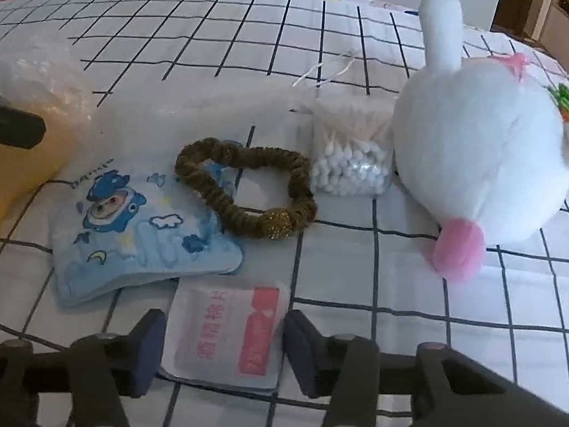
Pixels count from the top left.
What is the depth value of the blue cartoon pouch @ x=127, y=225? A rough figure will do. 0.19 meters.
Check whether the width of the blue cartoon pouch @ x=127, y=225 is under 0.2 meters. Yes or no? Yes.
What's the distance to the pink-and-white packet @ x=224, y=321 from the camera position? A rough figure will do. 0.17 meters.
How distant is the pink-and-white packet @ x=224, y=321 from the blue cartoon pouch @ x=127, y=225? A rough figure will do. 0.07 meters.
